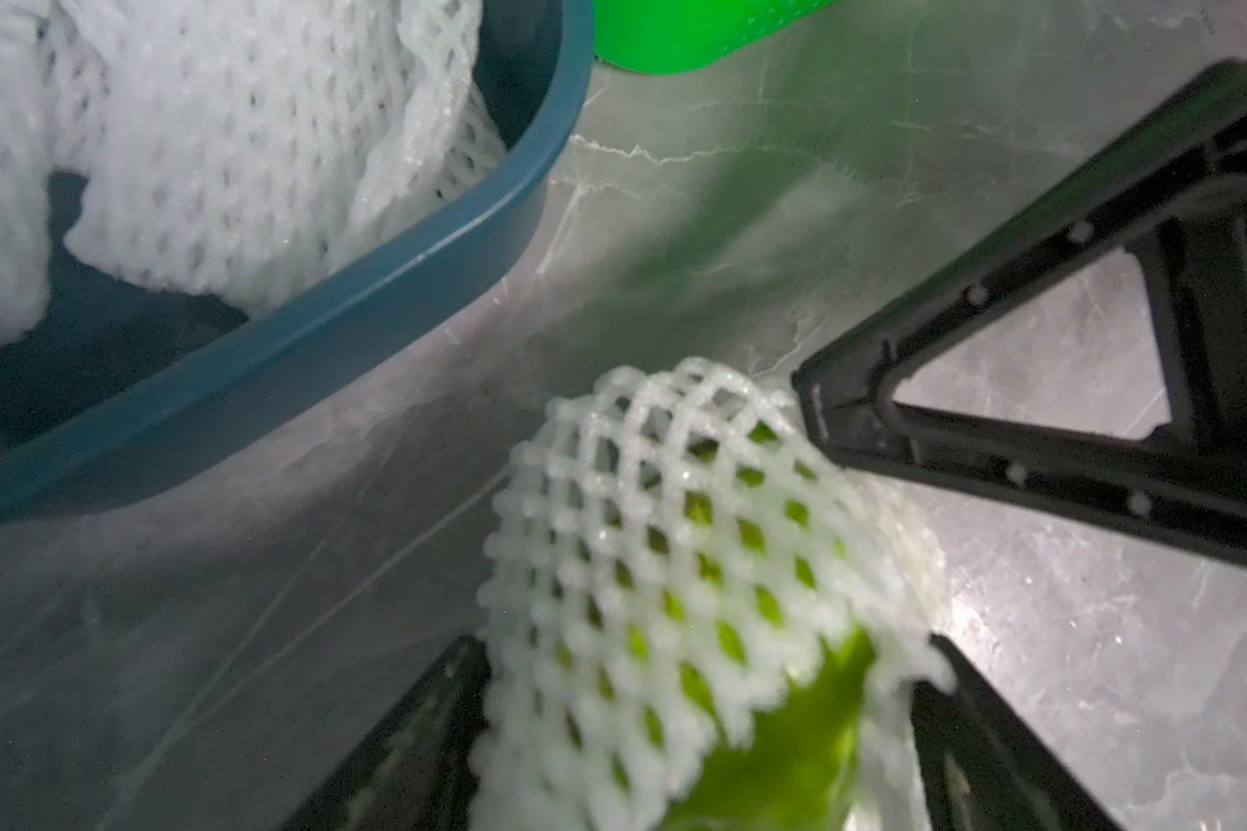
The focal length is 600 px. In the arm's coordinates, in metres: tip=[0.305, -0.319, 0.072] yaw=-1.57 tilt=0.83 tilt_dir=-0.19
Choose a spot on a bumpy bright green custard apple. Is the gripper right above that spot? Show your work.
Bumpy bright green custard apple: at (708, 596)
Spot straight below the gripper: (712, 666)
Gap right in the image: about -0.005 m
Gap up in the image: about 0.011 m
Image right, in the arm's axes = (cos(yaw), sin(yaw)) = (cos(-1.57), sin(-1.57)) = (0.001, -1.000)
Image up, in the arm's axes = (-sin(yaw), cos(yaw)) = (1.000, 0.001)
Move = gap right * image right + gap up * image up = -0.005 * (0.001, -1.000) + 0.011 * (1.000, 0.001) = (0.011, 0.005) m
Target = tip + move = (0.305, -0.319) + (0.011, 0.005) = (0.316, -0.314) m
Length of the move = sqrt(0.011^2 + 0.005^2) = 0.012 m
Lined up (within 0.02 m)? 0.012 < 0.02, so yes
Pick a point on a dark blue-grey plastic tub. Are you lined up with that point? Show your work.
Dark blue-grey plastic tub: at (129, 342)
Spot straight below the gripper: (712, 666)
Gap right in the image: about -0.125 m
Gap up in the image: about 0.058 m
Image right, in the arm's axes = (cos(yaw), sin(yaw)) = (cos(-1.57), sin(-1.57)) = (0.001, -1.000)
Image up, in the arm's axes = (-sin(yaw), cos(yaw)) = (1.000, 0.001)
Move = gap right * image right + gap up * image up = -0.125 * (0.001, -1.000) + 0.058 * (1.000, 0.001) = (0.058, 0.125) m
Target = tip + move = (0.305, -0.319) + (0.058, 0.125) = (0.363, -0.194) m
Length of the move = sqrt(0.058^2 + 0.125^2) = 0.138 m
Lined up (within 0.02 m)? 0.138 >= 0.02, so no
